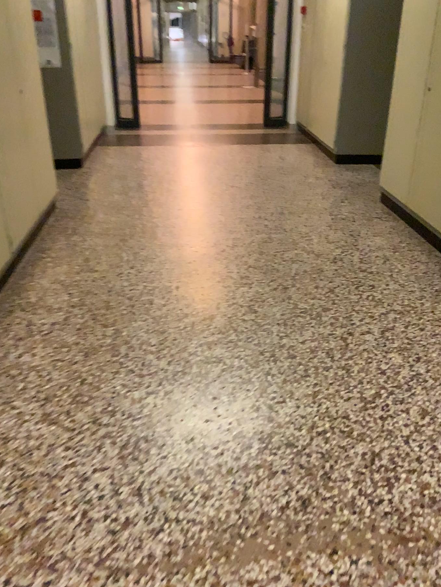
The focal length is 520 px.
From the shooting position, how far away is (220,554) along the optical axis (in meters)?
1.49

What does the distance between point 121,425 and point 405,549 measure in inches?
41.1

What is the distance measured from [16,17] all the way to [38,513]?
9.43 feet

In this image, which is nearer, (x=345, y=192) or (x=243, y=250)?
(x=243, y=250)

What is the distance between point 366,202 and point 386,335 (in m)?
2.17

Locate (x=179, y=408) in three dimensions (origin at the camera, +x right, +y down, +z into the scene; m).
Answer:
(-0.16, 0.45, 2.05)

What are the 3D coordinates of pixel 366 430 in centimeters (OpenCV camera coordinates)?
(55, 51, 194)

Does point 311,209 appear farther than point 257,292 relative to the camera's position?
Yes

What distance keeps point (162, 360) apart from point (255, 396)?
1.56ft

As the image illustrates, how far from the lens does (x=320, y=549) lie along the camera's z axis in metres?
1.50

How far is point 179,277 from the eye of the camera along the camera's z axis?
310 centimetres

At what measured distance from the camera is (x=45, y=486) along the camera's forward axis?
170cm

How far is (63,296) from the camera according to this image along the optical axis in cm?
287

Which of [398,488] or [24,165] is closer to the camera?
[398,488]

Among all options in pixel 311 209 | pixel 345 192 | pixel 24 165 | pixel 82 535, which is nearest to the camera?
pixel 82 535

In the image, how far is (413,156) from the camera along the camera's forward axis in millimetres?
3550

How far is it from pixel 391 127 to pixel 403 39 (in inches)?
21.6

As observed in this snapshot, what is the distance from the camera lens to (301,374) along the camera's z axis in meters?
2.26

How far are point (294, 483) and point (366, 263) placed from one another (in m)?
1.90

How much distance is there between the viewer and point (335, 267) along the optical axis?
3.22m

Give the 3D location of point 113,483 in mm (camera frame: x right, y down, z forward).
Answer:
(-349, 625, 1714)

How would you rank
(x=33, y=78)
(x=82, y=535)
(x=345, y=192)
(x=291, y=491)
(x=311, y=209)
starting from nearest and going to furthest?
(x=82, y=535)
(x=291, y=491)
(x=33, y=78)
(x=311, y=209)
(x=345, y=192)

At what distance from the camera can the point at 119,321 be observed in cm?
265
